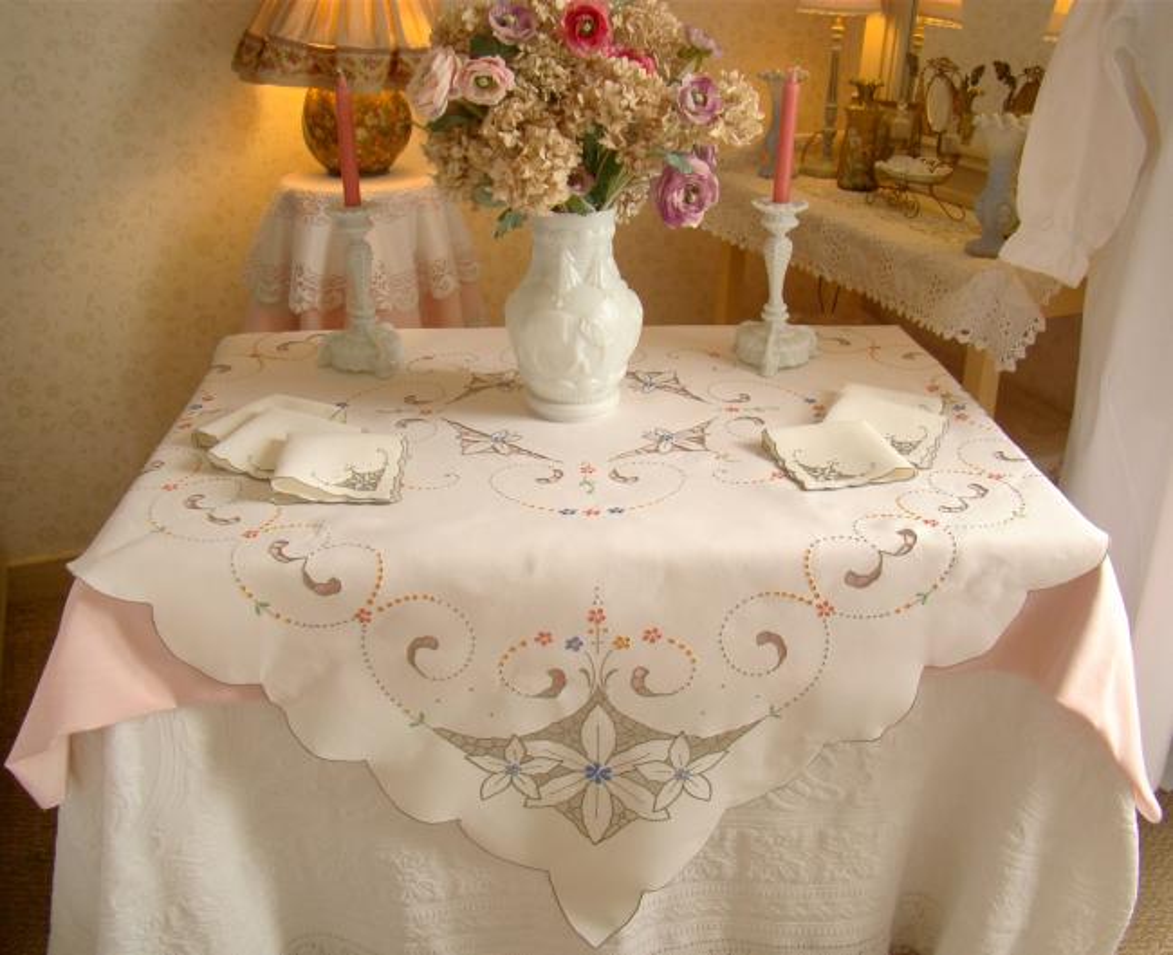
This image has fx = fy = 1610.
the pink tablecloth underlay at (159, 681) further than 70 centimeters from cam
Yes.
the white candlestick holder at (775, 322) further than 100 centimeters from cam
Yes.
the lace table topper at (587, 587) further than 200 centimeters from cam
No.
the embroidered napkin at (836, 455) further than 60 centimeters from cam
Yes.
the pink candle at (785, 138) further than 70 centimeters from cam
Yes.
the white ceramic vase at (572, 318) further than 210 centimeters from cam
No.
